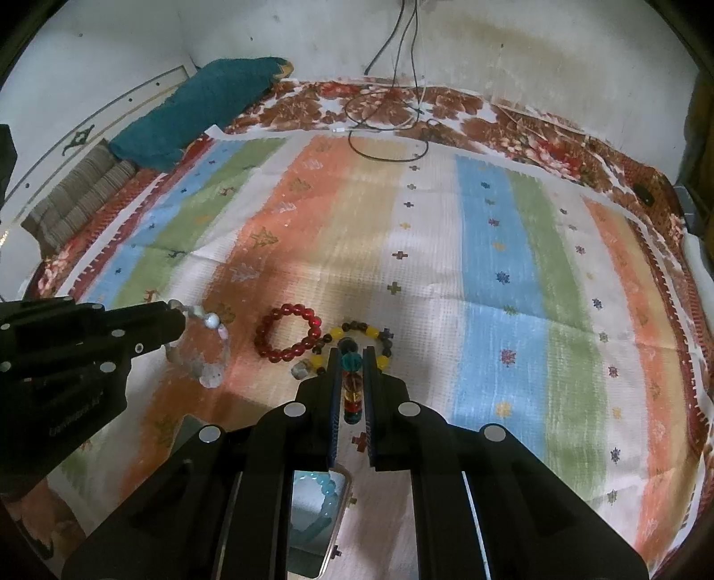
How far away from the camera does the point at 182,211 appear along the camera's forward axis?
1.397 ft

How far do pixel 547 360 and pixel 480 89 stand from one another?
0.844 meters

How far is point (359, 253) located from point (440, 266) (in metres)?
0.105

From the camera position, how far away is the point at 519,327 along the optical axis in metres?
0.284

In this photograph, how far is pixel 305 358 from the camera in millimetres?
275

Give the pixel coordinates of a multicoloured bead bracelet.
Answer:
(351, 393)

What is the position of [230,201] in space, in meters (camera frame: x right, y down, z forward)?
(-0.220, -0.158, 0.428)

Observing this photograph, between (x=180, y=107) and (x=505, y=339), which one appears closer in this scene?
(x=505, y=339)

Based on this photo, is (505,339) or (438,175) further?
(438,175)

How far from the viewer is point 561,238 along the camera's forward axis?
383 mm

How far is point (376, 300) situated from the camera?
12.26 inches

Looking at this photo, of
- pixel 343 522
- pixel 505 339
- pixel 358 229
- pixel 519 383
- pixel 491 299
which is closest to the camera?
pixel 343 522

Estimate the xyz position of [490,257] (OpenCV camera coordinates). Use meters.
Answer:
(0.187, -0.048, 0.349)

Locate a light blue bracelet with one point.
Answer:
(324,491)

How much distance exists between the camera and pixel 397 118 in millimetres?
614

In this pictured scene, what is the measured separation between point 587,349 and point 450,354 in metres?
0.210

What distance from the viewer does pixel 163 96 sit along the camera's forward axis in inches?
25.99

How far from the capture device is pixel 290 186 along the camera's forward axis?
445mm

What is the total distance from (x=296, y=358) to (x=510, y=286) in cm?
27.8
